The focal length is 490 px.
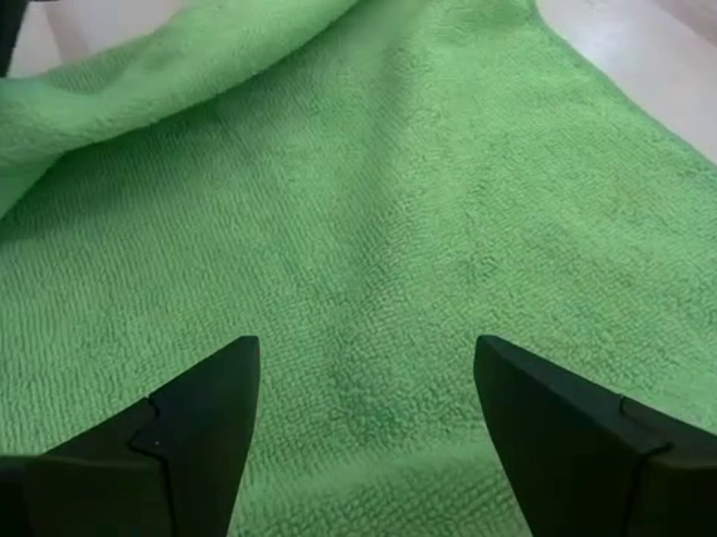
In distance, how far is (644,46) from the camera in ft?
0.68

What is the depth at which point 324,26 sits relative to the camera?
0.20 m

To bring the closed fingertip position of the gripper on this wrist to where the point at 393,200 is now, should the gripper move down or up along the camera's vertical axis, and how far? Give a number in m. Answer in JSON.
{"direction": "up", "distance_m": 0.043}

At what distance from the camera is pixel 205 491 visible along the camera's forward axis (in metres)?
0.07

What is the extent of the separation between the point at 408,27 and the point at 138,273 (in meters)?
0.16

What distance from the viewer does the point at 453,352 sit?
0.14m

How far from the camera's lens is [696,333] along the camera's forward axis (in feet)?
0.48

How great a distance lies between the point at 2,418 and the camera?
0.442 feet

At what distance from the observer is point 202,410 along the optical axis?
69 millimetres

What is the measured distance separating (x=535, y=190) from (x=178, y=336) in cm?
12.9

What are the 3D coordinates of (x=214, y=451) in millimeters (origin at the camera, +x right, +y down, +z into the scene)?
(-22, 28, 73)

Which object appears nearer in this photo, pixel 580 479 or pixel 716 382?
pixel 580 479

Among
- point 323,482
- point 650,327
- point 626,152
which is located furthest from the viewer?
point 626,152

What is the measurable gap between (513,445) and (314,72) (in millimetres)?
171

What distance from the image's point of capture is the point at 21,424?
0.13 metres

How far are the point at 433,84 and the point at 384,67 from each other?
2.3 cm

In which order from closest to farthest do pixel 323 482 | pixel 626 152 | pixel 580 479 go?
pixel 580 479, pixel 323 482, pixel 626 152

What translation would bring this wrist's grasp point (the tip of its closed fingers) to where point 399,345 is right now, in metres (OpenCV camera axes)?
(0.008, 0.004, 0.035)

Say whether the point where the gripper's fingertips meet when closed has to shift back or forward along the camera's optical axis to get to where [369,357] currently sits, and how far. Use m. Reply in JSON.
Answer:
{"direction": "forward", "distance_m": 0.033}

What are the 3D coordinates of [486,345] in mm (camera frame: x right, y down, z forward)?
(27, 16, 104)

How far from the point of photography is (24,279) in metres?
0.16

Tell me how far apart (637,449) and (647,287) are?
0.11 metres

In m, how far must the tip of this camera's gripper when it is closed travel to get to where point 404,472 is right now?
0.04

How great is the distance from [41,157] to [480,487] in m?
0.15

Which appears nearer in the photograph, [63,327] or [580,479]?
[580,479]

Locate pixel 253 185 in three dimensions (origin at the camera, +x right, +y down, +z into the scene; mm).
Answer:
(-39, -30, 176)
